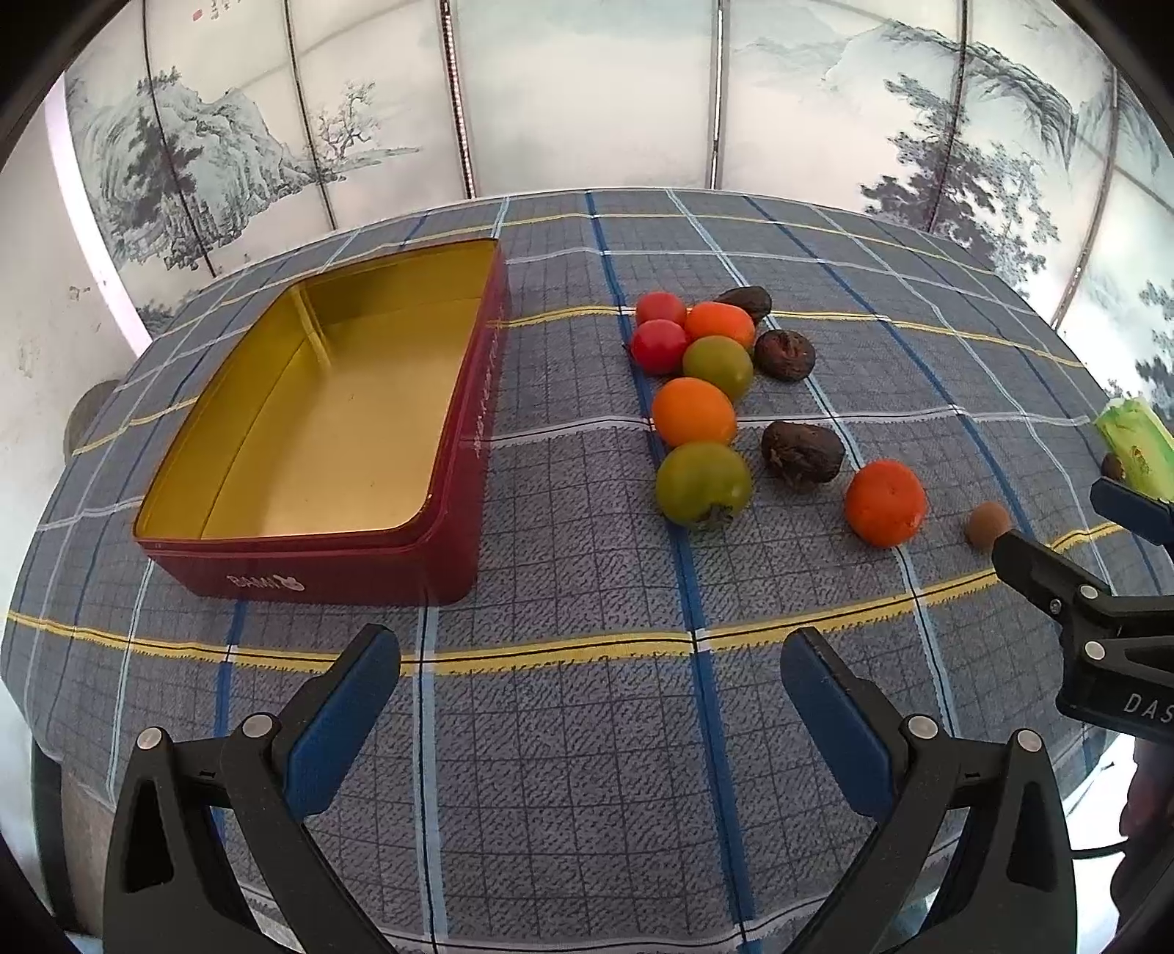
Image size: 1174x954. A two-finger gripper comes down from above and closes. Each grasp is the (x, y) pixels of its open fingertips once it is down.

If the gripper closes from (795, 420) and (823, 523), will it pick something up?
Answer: Yes

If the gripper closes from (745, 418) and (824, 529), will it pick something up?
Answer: Yes

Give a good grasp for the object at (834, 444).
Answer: [[776, 416], [817, 528]]

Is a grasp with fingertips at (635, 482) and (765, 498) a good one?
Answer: Yes

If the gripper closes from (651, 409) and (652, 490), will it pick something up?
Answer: No

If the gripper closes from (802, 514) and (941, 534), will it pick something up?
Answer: Yes

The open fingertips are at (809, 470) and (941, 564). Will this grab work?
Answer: No

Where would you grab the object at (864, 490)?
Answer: [[810, 537], [930, 500]]

